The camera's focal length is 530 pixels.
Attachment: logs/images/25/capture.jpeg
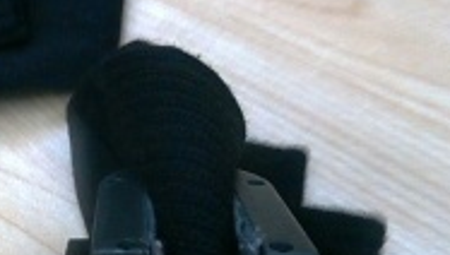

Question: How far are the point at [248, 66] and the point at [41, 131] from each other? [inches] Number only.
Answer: 2.3

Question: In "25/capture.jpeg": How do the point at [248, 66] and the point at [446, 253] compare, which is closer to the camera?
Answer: point at [446, 253]

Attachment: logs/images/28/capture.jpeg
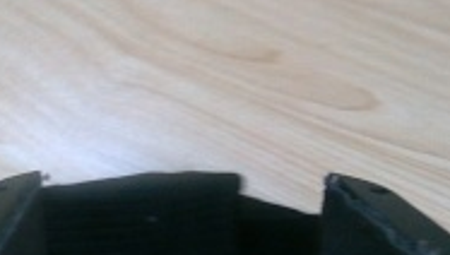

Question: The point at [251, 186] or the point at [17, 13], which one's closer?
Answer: point at [251, 186]

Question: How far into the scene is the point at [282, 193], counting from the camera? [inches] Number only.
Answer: 7.4

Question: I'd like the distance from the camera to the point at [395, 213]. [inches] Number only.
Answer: 3.5

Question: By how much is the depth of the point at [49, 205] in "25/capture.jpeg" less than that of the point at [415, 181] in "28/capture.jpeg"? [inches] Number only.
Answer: 3.0

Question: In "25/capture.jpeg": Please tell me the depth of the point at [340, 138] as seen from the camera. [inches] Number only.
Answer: 5.5

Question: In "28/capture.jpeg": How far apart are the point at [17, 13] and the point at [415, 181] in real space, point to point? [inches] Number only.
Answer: 7.0

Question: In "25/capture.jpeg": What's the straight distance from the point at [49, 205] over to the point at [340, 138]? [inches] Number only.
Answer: 2.9

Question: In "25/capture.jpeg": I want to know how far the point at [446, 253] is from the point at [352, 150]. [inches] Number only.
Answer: 1.2

